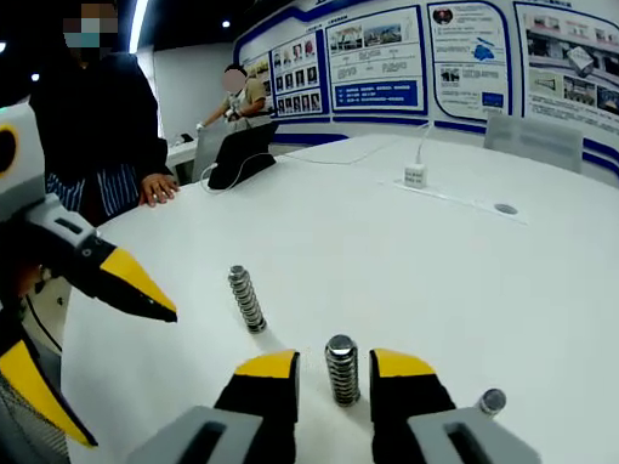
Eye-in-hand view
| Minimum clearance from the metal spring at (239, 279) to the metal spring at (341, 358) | 0.081 m |
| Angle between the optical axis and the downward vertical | 62 deg |
